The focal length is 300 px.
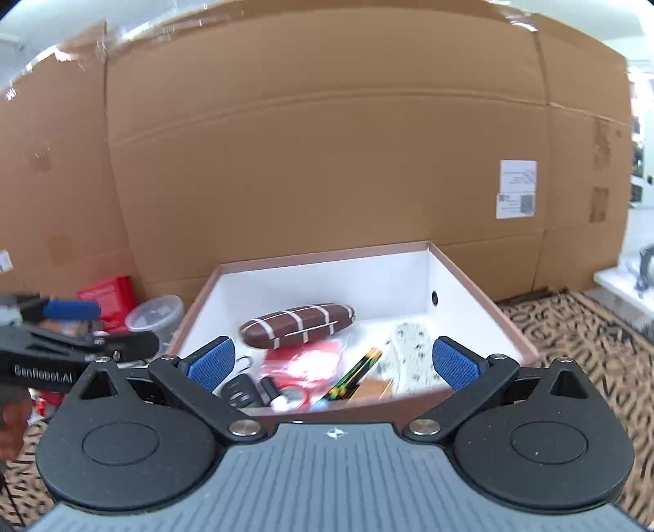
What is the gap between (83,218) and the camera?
360mm

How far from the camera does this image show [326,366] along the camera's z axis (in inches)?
13.18

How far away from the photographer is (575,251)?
46.2 cm

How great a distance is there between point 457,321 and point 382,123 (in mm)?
259

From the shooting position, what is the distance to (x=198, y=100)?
12.70 inches

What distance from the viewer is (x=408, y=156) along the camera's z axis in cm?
37.3

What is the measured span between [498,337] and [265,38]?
0.424m

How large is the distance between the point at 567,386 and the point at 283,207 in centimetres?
36.6

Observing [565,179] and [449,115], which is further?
[565,179]

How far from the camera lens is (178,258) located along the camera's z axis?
402 millimetres

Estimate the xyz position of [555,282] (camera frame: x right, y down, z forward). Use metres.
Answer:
(0.425, 0.033, 0.483)

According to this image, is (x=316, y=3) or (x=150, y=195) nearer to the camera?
(x=316, y=3)

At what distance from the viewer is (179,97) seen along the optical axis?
1.041ft

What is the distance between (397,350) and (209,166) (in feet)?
1.109

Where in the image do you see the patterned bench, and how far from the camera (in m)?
(580,339), 0.334 m

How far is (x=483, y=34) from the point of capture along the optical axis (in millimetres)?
309

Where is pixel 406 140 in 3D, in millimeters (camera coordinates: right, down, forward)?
(90, -160, 365)
